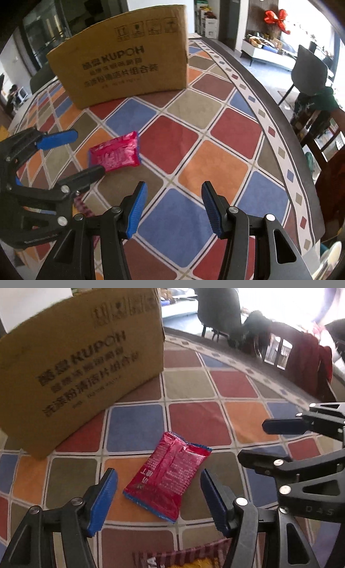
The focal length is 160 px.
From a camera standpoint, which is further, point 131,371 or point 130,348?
point 131,371

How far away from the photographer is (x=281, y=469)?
0.09 metres

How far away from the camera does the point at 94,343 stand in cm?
12.3

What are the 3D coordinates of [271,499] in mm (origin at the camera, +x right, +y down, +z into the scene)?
(108, 76, 132)

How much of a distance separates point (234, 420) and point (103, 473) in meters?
0.17

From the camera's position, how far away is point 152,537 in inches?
4.53

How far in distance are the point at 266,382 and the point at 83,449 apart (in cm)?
30.5

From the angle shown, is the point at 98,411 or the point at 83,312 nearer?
the point at 83,312

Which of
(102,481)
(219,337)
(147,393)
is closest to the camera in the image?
(102,481)

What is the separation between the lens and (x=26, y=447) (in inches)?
4.67

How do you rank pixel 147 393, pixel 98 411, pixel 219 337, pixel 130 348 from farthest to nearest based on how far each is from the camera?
pixel 219 337 → pixel 147 393 → pixel 98 411 → pixel 130 348

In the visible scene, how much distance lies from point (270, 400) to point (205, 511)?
0.642ft

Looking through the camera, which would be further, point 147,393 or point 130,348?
point 147,393

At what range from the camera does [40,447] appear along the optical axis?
0.449 ft

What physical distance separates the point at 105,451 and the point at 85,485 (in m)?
0.04

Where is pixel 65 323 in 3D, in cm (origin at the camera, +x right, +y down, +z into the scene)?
(-8.7, -8.9, 8.8)

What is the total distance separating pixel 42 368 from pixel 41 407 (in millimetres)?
41

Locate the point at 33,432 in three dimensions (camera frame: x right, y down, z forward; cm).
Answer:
(-14.8, 0.4, 12.1)

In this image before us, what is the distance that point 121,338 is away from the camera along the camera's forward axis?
14.4 centimetres

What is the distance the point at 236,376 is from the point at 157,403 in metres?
0.15

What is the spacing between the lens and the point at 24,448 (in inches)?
4.61

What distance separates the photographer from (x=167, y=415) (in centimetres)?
19.3

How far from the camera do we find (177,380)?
0.762 feet
